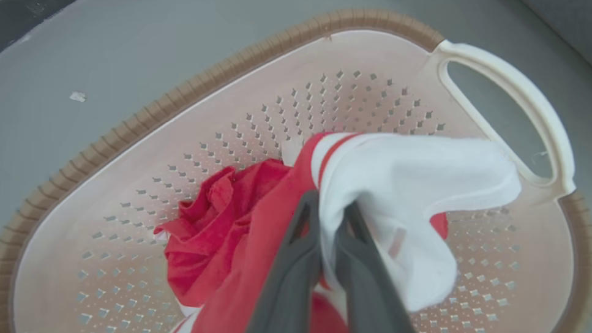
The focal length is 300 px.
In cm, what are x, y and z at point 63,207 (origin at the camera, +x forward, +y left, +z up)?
(17.0, 12.2, -2.2)

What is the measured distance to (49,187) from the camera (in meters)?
0.161

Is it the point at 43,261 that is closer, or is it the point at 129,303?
the point at 43,261

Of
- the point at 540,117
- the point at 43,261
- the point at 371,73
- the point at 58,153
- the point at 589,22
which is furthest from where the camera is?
the point at 58,153

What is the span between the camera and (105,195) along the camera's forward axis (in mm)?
186

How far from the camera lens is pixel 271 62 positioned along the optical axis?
18.2 centimetres

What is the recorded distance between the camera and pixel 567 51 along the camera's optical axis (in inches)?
13.22

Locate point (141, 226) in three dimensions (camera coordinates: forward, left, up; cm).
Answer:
(23.3, 11.2, -4.4)

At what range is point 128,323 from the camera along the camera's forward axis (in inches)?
8.51

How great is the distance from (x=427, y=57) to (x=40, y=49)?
417mm

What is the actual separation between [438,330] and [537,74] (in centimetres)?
33.0

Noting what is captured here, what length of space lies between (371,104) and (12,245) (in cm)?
23.7

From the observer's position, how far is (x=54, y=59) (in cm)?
35.3

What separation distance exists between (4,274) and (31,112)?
256 millimetres

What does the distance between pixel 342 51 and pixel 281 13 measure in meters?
0.201

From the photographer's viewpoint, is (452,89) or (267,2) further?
(267,2)

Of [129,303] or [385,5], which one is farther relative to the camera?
[385,5]

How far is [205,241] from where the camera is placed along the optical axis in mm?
243

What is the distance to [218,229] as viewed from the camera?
0.797ft

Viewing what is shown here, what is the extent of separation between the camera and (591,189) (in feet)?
0.979

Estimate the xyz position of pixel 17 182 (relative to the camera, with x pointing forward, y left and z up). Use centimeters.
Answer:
(32.3, 28.0, -1.6)

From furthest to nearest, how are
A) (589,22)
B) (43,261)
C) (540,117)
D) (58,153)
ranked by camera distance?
(58,153) → (589,22) → (43,261) → (540,117)
